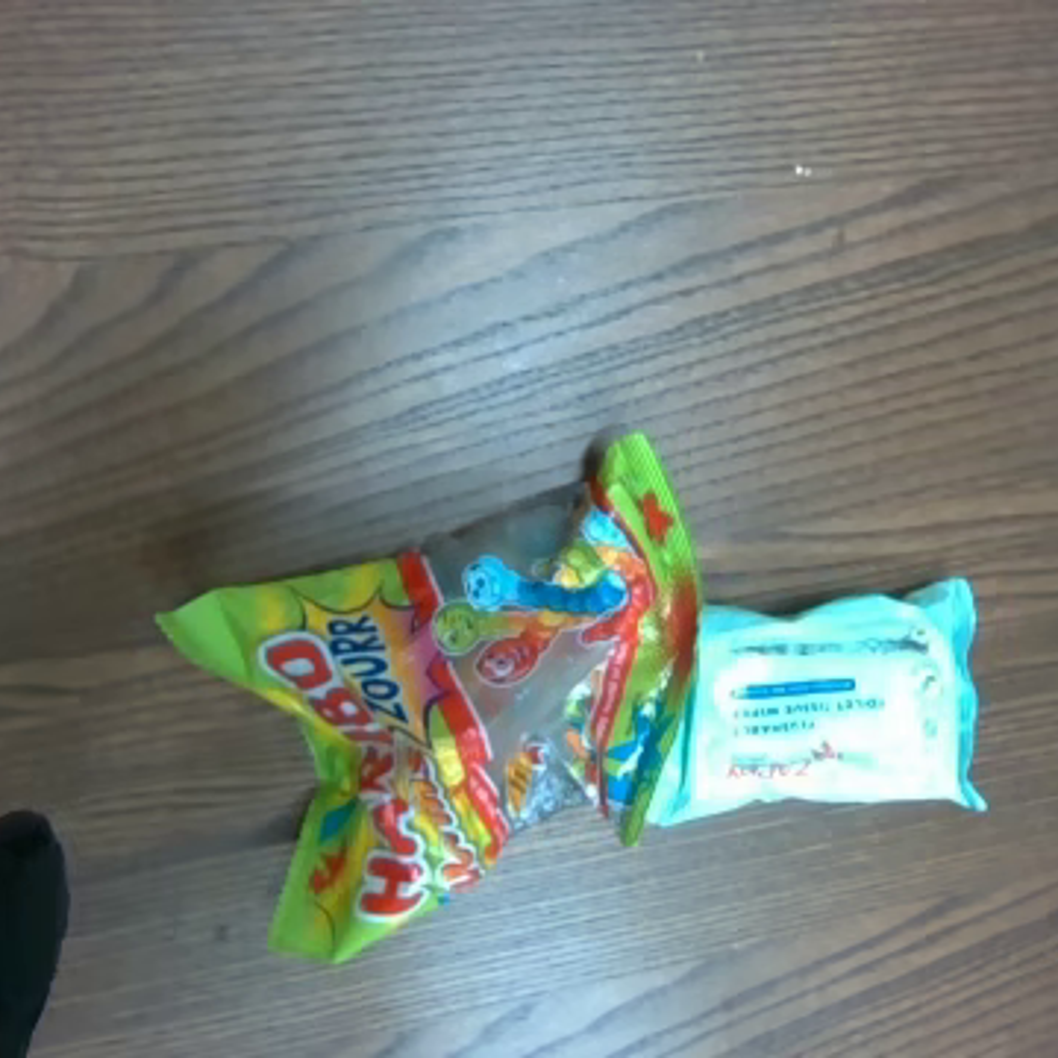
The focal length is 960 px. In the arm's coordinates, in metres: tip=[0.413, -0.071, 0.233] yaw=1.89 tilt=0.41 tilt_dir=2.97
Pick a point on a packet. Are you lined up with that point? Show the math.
Packet: pixel (833, 706)
Spot straight below the gripper: (418, 573)
Offset right in the picture ~ 0.145 m
Offset up in the picture ~ -0.050 m
Picture right, in the arm's axes = (cos(yaw), sin(yaw)) = (cos(1.89), sin(1.89)) = (-0.314, 0.949)
Picture up, in the arm's axes = (-sin(yaw), cos(yaw)) = (-0.949, -0.314)
Move = offset right * picture right + offset up * picture up = 0.145 * (-0.314, 0.949) + (-0.050) * (-0.949, -0.314) = (0.002, 0.153) m
New position = tip + move = (0.413, -0.071) + (0.002, 0.153) = (0.415, 0.082) m
Length of the move = sqrt(0.002**2 + 0.153**2) = 0.153 m
Lined up (within 0.02 m)? 0.153 >= 0.02, so no
